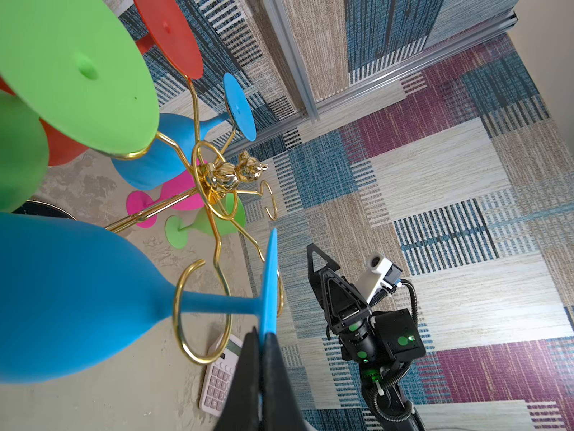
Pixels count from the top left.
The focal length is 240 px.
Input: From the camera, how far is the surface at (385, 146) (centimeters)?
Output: around 80.5 centimeters
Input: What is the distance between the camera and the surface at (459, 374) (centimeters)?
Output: around 73.7 centimeters
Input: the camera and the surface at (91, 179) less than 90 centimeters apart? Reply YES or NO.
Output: YES
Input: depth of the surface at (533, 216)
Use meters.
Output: around 0.697 meters
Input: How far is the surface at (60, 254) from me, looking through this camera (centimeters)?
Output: around 10.3 centimeters
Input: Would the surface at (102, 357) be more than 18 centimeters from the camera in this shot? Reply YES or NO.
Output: NO
